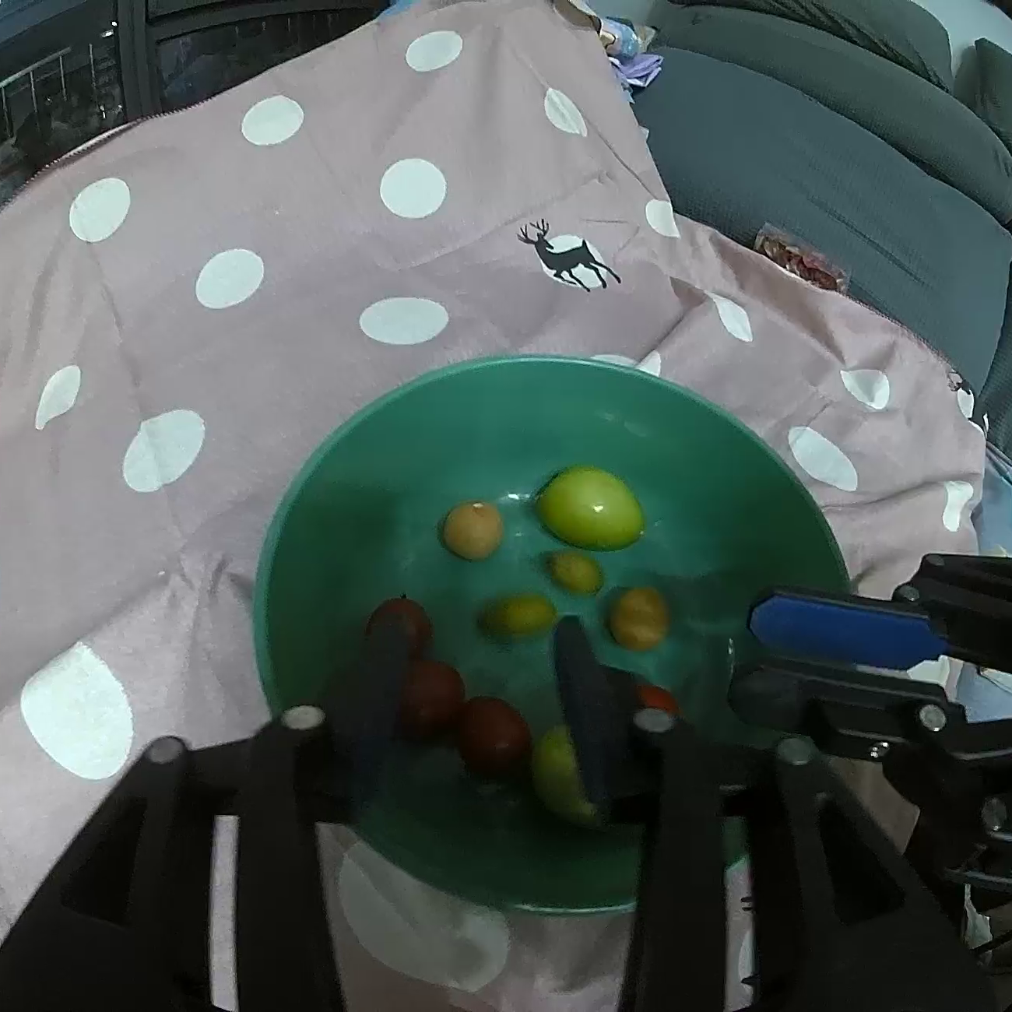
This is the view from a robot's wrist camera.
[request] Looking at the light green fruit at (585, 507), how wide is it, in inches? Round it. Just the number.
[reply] 2
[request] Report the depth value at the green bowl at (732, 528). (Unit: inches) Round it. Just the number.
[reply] 8
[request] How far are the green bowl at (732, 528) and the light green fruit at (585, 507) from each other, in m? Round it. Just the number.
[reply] 0.07
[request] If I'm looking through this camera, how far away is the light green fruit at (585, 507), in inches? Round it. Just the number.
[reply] 8
